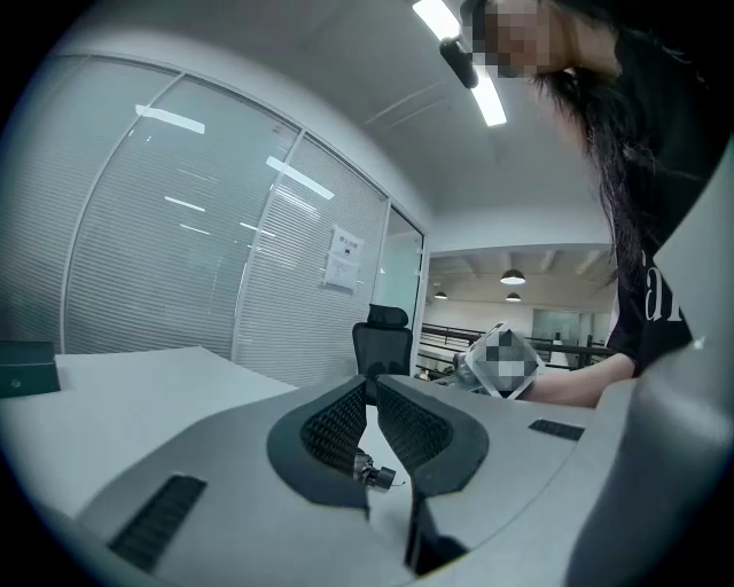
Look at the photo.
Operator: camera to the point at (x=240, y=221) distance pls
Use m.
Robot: 0.81m
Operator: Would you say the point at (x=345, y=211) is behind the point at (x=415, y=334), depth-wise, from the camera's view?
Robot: no
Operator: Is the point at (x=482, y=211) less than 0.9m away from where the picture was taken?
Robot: no
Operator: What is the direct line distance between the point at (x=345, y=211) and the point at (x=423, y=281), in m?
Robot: 1.46m
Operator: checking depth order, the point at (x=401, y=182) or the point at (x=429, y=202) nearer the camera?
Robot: the point at (x=401, y=182)
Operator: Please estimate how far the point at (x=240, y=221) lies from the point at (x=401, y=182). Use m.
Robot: 1.81m
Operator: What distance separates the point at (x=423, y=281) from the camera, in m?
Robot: 2.32m
